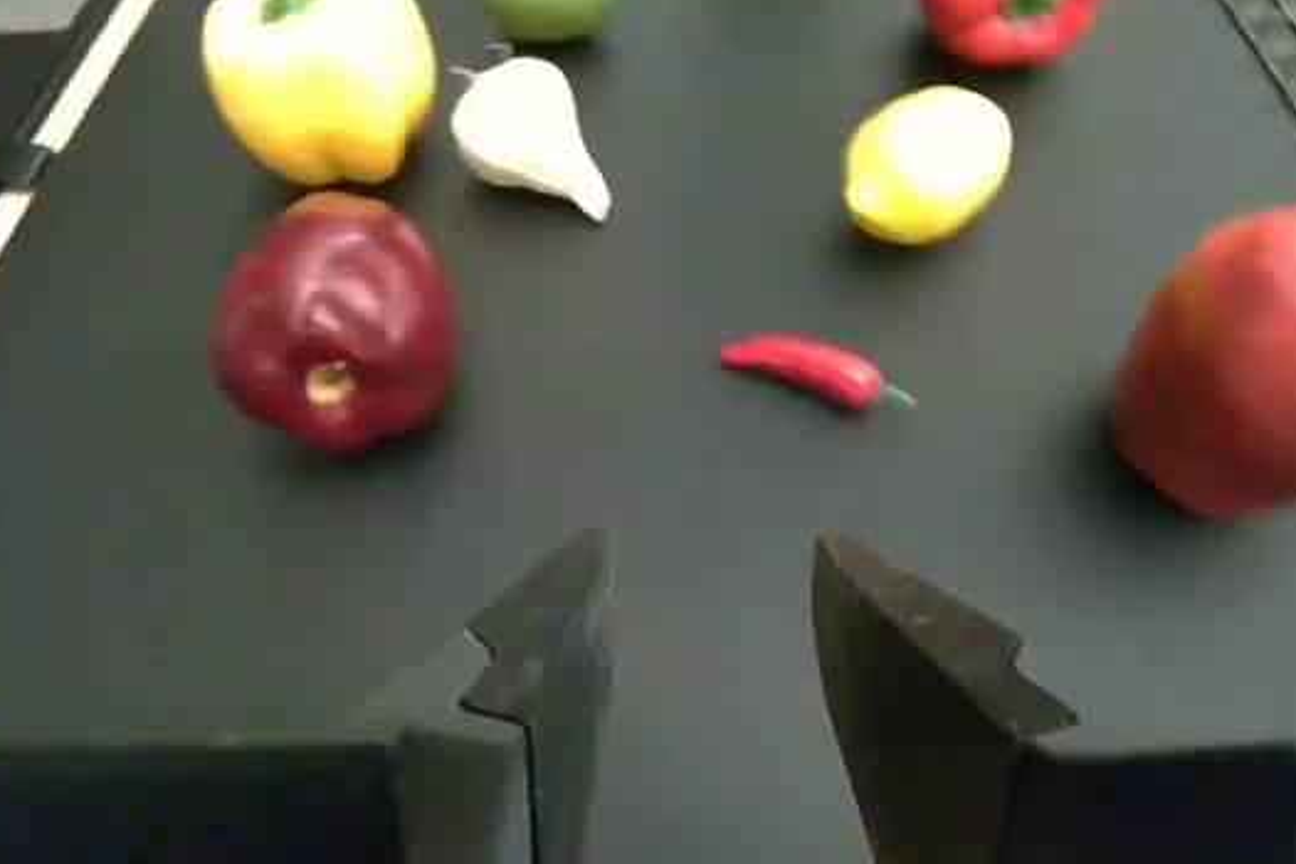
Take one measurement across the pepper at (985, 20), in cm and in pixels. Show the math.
True size ≈ 6.9 cm
Edge pixels: (926, 20), (1092, 20)
Apparent size = 1092 - 926 = 166 px
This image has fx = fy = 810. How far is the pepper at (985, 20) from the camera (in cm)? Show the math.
Depth = focal length · true size / apparent size = 810 · 6.9 / 166 = 33.7 cm
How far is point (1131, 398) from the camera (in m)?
0.236
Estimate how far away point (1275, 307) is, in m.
0.192
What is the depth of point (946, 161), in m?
0.275
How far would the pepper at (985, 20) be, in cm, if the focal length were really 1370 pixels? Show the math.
Depth = focal length · true size / apparent size = 1370 · 6.9 / 166 = 56.9 cm
